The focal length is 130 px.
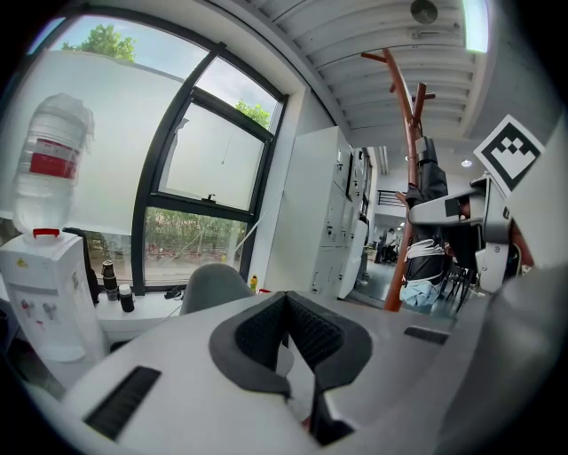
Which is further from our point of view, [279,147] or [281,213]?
[279,147]

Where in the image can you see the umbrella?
(432, 177)

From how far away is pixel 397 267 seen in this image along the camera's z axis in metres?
0.196

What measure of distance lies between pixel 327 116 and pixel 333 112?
13.1 centimetres

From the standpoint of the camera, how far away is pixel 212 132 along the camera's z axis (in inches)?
32.96

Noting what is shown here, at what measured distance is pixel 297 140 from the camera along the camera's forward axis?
1.034 m

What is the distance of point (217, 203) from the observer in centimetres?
101.2

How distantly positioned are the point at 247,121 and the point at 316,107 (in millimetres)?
907

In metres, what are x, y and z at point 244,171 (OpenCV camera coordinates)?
(-0.348, -0.494, 1.116)

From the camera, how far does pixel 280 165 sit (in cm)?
113.0

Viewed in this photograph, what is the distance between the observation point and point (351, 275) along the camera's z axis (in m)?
1.532

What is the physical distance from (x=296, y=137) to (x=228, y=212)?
890mm

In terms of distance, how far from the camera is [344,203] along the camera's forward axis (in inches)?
40.76

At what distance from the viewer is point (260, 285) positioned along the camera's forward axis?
112.1cm

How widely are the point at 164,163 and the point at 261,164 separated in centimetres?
80.1

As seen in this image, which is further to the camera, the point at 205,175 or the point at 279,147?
the point at 279,147

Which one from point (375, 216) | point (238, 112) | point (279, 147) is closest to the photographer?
point (238, 112)

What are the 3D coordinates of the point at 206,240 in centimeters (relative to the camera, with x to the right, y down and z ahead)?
(-63.1, 10.5, 100.6)
